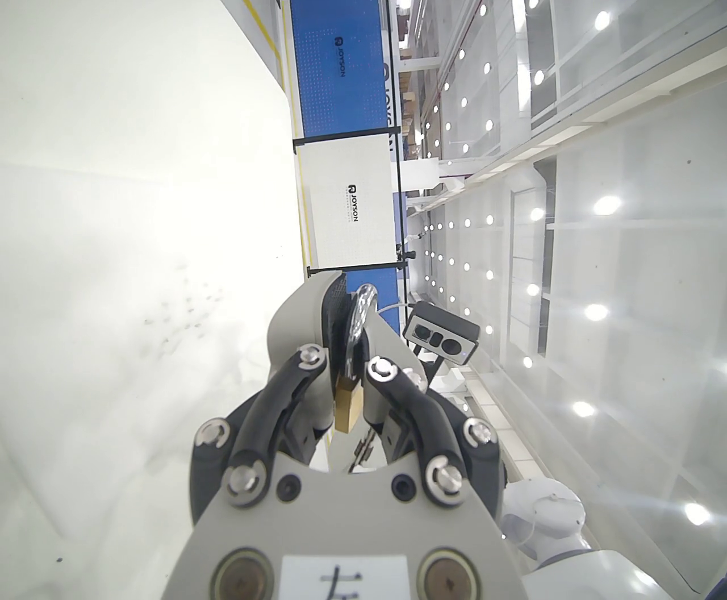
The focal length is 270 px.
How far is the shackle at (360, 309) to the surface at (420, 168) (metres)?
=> 6.35
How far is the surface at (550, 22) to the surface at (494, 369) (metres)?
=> 6.39
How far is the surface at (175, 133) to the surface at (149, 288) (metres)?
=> 0.14
